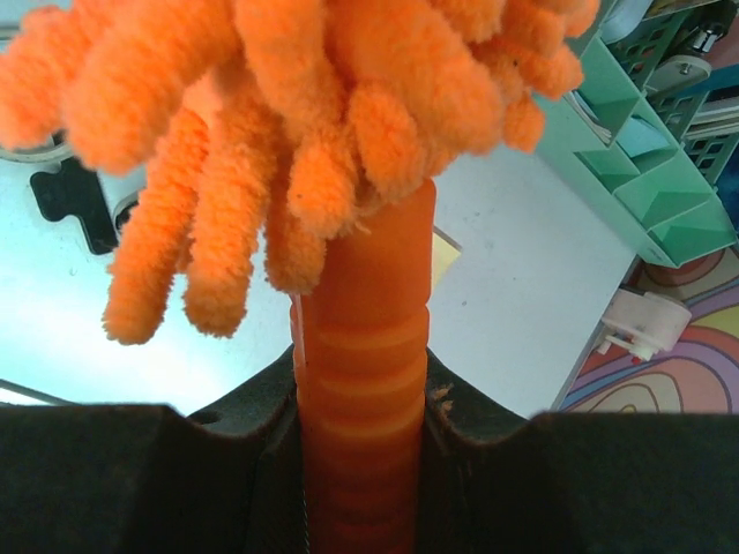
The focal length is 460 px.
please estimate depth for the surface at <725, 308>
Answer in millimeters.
about 563 mm
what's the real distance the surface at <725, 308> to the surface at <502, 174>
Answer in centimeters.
about 33.7 cm
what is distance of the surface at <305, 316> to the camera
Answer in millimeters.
about 80 mm
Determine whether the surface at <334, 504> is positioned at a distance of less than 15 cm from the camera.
yes
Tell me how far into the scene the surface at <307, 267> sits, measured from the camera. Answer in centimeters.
about 6.5 cm
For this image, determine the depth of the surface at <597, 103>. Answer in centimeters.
about 45.9 cm
